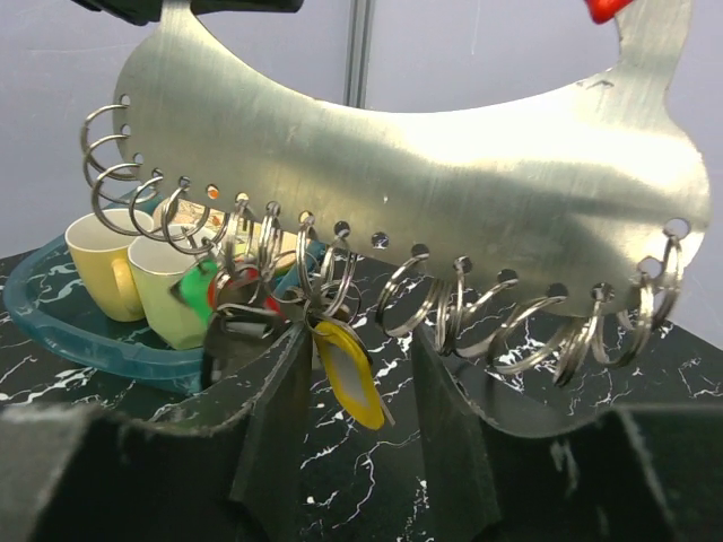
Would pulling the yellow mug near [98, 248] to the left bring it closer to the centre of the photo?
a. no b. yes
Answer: a. no
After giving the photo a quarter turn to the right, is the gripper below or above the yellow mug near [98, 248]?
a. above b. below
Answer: b. below
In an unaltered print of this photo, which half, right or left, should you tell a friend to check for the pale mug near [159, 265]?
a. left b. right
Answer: a. left
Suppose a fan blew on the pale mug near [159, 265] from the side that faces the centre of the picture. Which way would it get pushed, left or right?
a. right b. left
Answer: b. left
